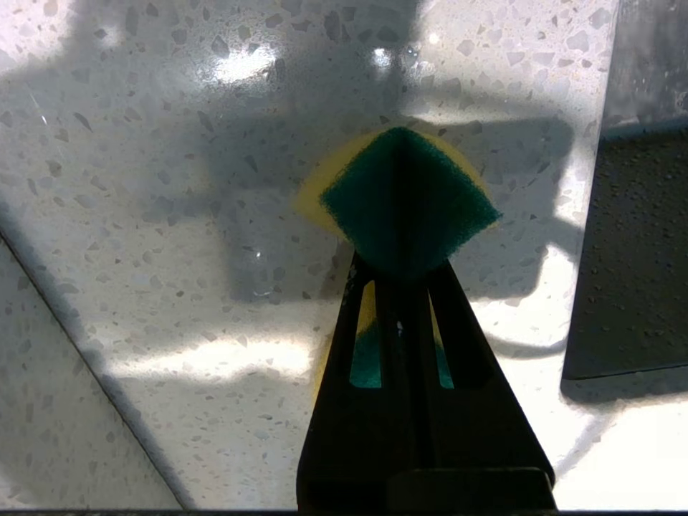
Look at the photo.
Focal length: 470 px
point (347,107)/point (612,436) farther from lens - point (612,436)
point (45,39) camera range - 9.9 cm
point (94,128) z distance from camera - 10.9 cm
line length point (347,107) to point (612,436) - 16.5 cm
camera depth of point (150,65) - 10.2 cm
